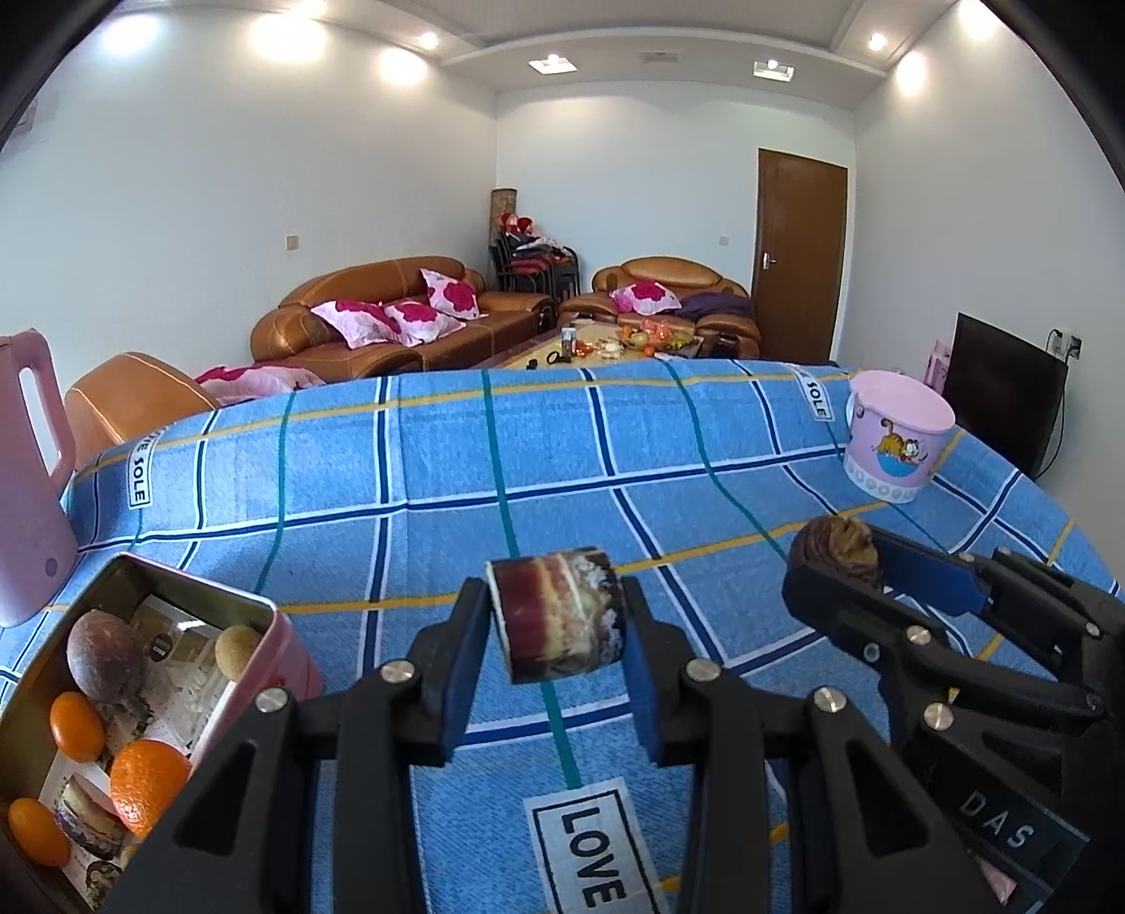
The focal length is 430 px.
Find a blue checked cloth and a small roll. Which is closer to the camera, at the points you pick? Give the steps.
Blue checked cloth: at (349, 503), depth ≈ 26.6 cm
Small roll: at (560, 604), depth ≈ 9.6 cm
Compare the depths: 9.6 < 26.6
Answer: small roll
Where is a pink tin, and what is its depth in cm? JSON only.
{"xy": [900, 423], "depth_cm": 24.3}
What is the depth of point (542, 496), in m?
0.28
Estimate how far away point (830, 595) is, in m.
0.10
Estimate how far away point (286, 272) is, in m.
1.99
